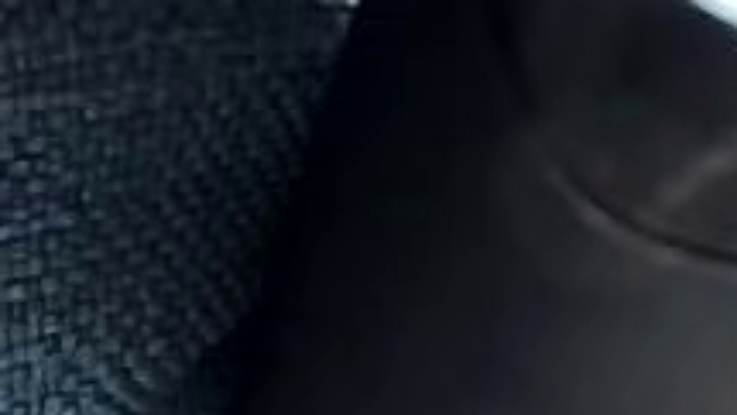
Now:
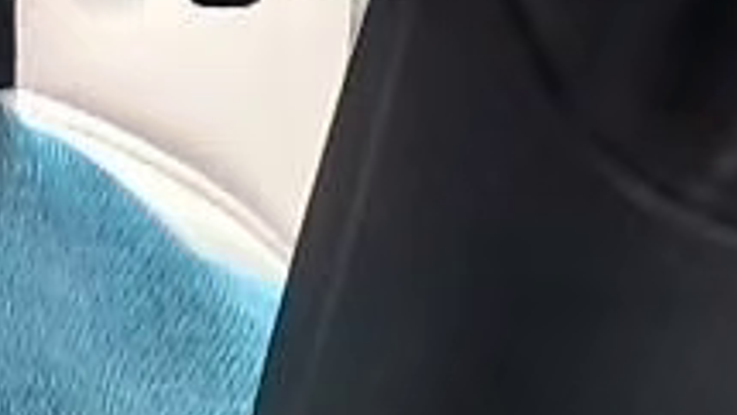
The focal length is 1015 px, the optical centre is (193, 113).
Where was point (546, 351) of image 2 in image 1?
on the gripper
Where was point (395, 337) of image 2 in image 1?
on the gripper
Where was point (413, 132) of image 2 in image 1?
on the gripper
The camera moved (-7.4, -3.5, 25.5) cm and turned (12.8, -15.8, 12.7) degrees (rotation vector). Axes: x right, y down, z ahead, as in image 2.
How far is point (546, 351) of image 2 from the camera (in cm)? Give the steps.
Same point in image 1: it moves with the camera, so can't triangulate
Estimated depth ≈ 5.3 cm
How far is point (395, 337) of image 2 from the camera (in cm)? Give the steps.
Same point in image 1: it moves with the camera, so can't triangulate
Estimated depth ≈ 6.2 cm
